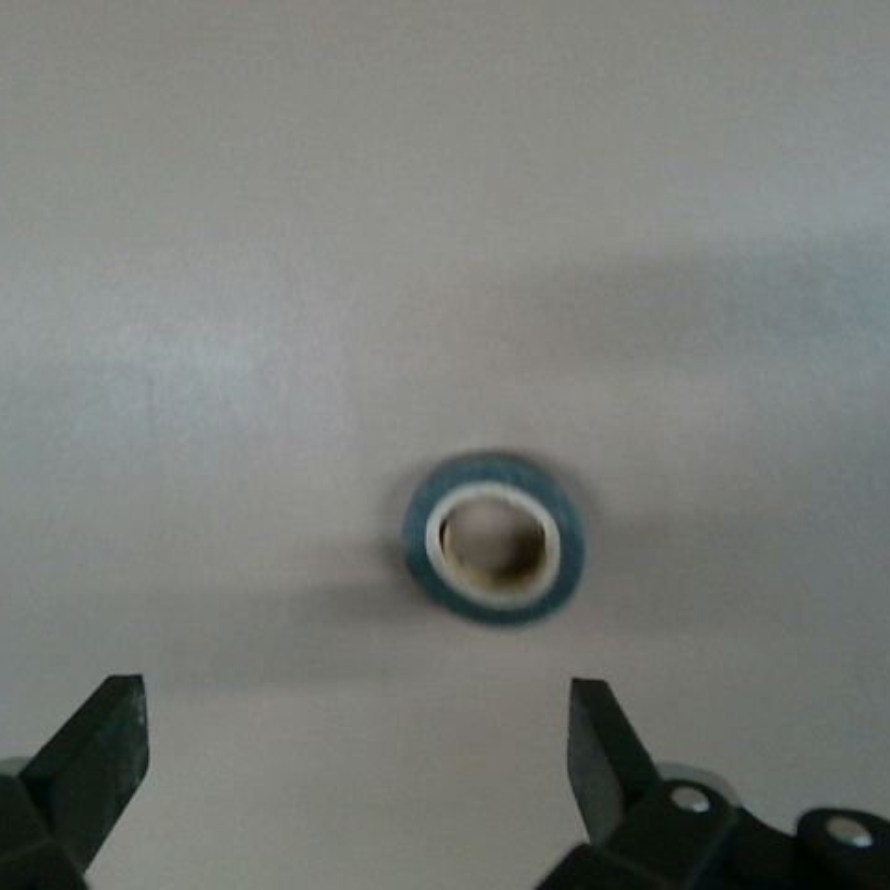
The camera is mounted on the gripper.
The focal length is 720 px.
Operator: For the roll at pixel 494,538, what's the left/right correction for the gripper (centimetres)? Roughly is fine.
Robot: 4 right
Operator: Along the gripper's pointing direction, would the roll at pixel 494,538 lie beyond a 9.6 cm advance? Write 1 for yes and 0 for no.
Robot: 0
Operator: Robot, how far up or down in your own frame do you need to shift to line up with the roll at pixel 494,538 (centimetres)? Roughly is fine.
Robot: 3 up
